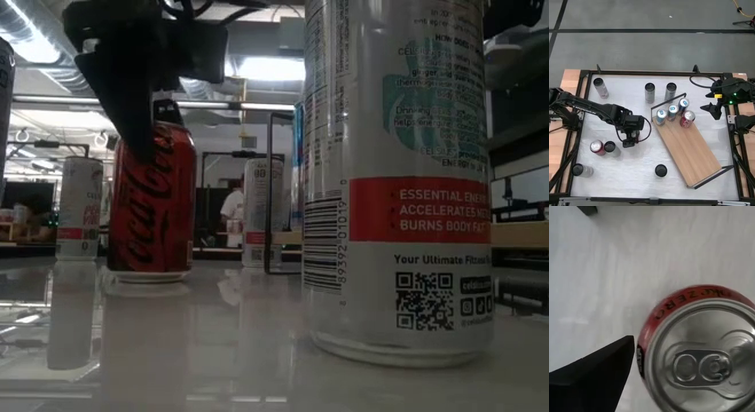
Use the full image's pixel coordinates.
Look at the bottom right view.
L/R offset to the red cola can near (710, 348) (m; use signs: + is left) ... -0.003
